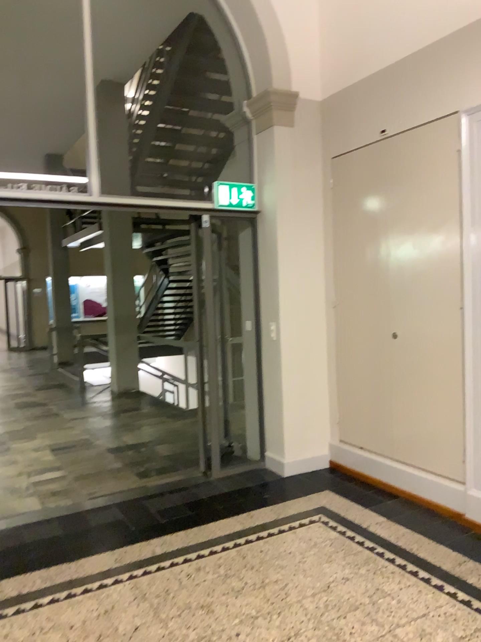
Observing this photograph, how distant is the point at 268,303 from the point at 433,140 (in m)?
1.68

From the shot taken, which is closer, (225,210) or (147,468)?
(225,210)

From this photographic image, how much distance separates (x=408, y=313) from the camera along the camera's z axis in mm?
3621

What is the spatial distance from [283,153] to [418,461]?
248 centimetres

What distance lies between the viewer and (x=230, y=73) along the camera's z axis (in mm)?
4562

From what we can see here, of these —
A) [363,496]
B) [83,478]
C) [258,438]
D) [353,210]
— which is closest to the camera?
[363,496]

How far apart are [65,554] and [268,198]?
2.85 meters

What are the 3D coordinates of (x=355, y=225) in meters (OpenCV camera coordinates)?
(0.88, -0.67, 4.03)

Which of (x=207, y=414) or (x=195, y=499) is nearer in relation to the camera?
(x=195, y=499)

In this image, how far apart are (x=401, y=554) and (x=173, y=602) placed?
1.26 metres

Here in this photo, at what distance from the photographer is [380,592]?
2.59 m

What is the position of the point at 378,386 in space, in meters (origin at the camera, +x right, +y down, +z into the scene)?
(1.02, 0.53, 3.92)

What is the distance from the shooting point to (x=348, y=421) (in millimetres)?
4238

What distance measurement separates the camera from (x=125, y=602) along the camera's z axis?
2574 mm

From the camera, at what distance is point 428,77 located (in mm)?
3379

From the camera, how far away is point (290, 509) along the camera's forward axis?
3605 millimetres

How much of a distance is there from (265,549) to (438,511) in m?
1.17

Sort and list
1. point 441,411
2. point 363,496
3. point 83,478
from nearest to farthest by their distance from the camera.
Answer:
point 441,411, point 363,496, point 83,478

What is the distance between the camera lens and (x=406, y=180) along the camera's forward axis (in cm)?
357

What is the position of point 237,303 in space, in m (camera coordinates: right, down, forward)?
(-0.01, -0.09, 4.66)

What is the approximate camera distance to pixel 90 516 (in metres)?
3.58

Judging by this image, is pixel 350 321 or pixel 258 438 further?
pixel 258 438

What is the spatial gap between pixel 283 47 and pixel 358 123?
2.90 feet
